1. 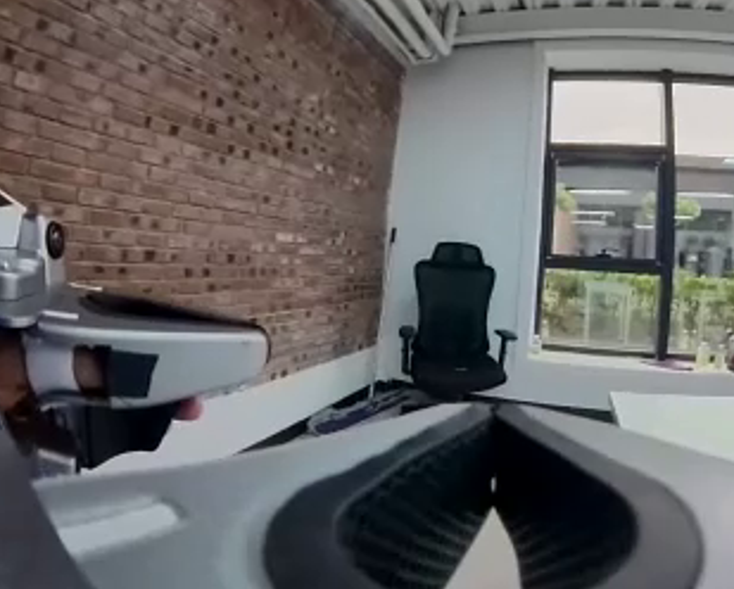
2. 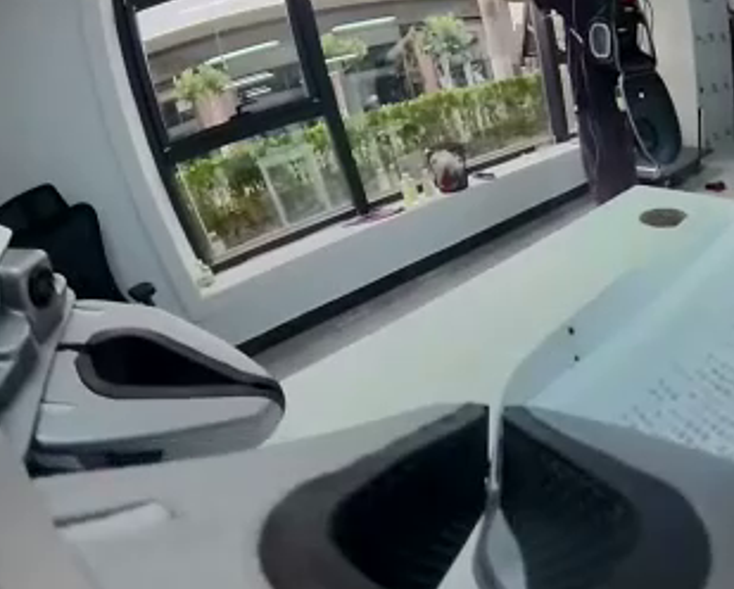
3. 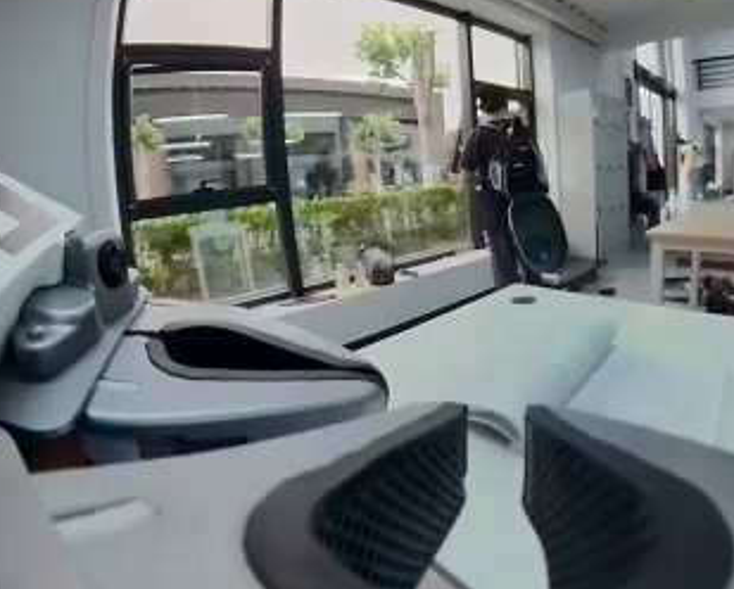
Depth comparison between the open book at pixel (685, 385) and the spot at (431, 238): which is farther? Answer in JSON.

{"answer": "spot at (431, 238)"}

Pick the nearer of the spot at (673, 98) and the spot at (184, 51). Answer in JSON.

{"answer": "spot at (184, 51)"}

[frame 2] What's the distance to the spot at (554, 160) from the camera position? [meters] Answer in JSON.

{"answer_m": 2.09}

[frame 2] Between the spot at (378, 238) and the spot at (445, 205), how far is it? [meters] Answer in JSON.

{"answer_m": 0.43}

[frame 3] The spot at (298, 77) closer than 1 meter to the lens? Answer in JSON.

{"answer": false}

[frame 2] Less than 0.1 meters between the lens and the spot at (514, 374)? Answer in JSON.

{"answer": false}

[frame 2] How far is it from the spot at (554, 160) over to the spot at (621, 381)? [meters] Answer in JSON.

{"answer_m": 2.40}

